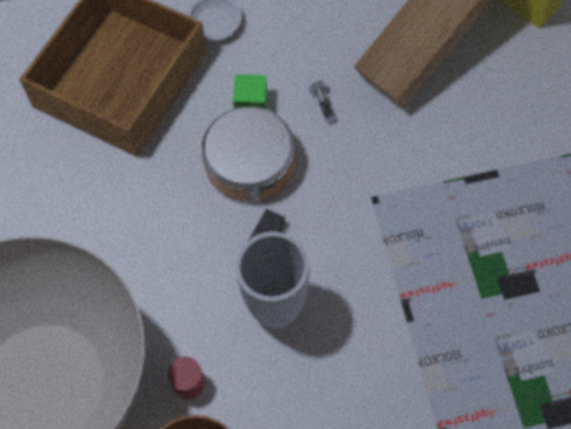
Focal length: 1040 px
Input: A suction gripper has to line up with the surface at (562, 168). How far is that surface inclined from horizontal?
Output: 0°.
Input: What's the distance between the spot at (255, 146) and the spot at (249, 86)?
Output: 7 centimeters.
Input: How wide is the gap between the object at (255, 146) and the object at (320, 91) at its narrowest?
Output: 4 centimeters.
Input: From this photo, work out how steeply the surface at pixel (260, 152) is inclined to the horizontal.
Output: 0°.
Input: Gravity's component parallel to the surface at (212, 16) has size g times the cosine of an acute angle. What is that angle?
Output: 88°.
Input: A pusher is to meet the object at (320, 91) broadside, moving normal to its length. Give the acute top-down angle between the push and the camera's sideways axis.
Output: 14°.
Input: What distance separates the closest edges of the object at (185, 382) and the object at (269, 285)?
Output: 6 centimeters.
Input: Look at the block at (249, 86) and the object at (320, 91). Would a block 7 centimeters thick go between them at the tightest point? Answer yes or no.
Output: No.
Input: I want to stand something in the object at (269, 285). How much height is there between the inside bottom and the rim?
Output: 9 centimeters.
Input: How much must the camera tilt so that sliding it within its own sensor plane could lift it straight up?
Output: 66°.
